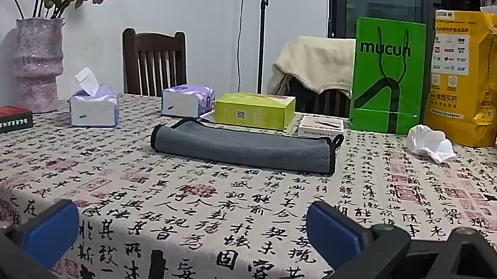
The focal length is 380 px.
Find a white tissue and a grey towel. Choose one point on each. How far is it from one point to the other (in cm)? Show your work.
White tissue: pixel (430, 142), depth ≈ 59.6 cm
Grey towel: pixel (197, 140), depth ≈ 58.1 cm
Gap in the image plane ≈ 43.1 cm
Depth gap = 59.6 − 58.1 = 1.5 cm
Total distance = √(gap in the image plane² + depth gap²) = √(43.1² + 1.5²) = 43.1 cm
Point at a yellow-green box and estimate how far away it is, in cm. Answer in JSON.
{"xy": [253, 110], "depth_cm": 81.4}
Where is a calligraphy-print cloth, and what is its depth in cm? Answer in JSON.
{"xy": [171, 231], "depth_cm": 34.7}
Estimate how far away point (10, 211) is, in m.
0.427
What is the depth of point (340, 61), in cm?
161.7
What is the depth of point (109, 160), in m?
0.558
